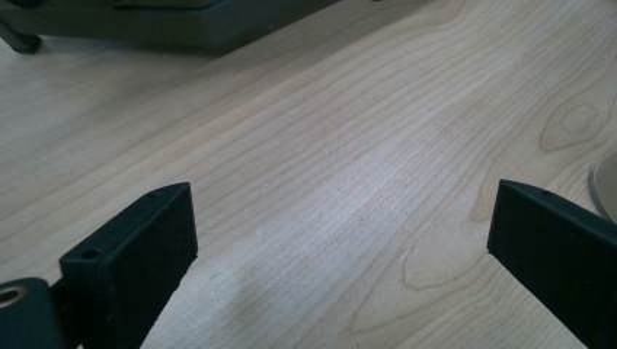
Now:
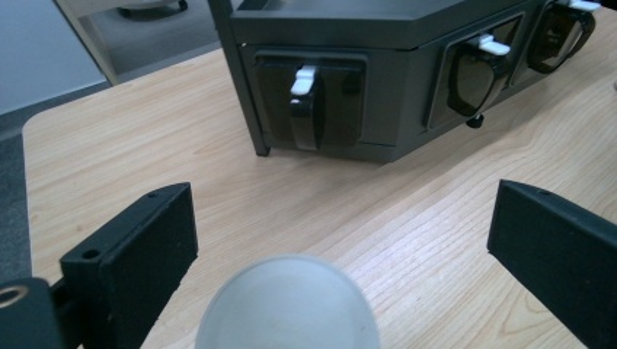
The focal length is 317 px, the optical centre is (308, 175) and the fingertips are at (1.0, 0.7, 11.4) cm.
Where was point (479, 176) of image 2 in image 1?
[366, 69]
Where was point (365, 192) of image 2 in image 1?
[176, 102]
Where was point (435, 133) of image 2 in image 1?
[299, 4]
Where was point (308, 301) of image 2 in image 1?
out of view
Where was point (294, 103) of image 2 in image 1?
out of view
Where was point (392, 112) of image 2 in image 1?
out of view
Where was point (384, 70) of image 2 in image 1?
out of view
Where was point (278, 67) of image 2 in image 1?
out of view
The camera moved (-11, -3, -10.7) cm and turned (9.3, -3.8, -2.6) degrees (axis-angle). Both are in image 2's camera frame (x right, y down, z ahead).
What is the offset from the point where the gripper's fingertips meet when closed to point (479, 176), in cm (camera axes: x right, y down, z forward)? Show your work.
In image 1: (366, 69)
Lens distortion: small
With the camera's turn undone = (366, 69) rotated by (-9.3, 3.8, 2.6) degrees = (389, 126)
Shift in x = 389 − 479 = -90 px
Pixels from centre = 389 − 308 = 81 px
Depth = (focal length × move right − pixels from centre × move ahead) / shift = (317 × (-11) − 81 × (-10.7)) / (-90) = (-3487 − (-866.7)) / (-90) = -2620.3 / (-90) = 29.1 cm
Right of the camera = (x − centre x) × depth / focal length = (479 − 308) × 29.1 / 317 = 15.7 cm
Down from the camera = (y − centre y) × depth / focal length = (176 − 175) × 29.1 / 317 = 0.1 cm
From the fingertips = (right, down, depth) − fingertips = (15.7, 0.1, 29.1) − (1.0, 0.7, 11.4) = (14.7, -0.6, 17.7) cm
Between the fingers? no
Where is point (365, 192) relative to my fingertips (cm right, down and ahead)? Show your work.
In image 1: (176, 102)
Lens distortion: small
With the camera's turn undone = (176, 102) rotated by (-9.3, 3.8, 2.6) degrees = (205, 151)
Shift in x = 205 − 365 = -160 px
Pixels from centre = 205 − 308 = -103 px
Depth = (focal length × move right − pixels from centre × move ahead) / shift = (317 × (-11) − (-103) × (-10.7)) / (-160) = (-3487 − 1102.1) / (-160) = -4589.1 / (-160) = 28.7 cm
Right of the camera = (x − centre x) × depth / focal length = (365 − 308) × 28.7 / 317 = 5.2 cm
Down from the camera = (y − centre y) × depth / focal length = (192 − 175) × 28.7 / 317 = 1.5 cm
From the fingertips = (right, down, depth) − fingertips = (5.2, 1.5, 28.7) − (1.0, 0.7, 11.4) = (4.2, 0.8, 17.3) cm
Between the fingers? no
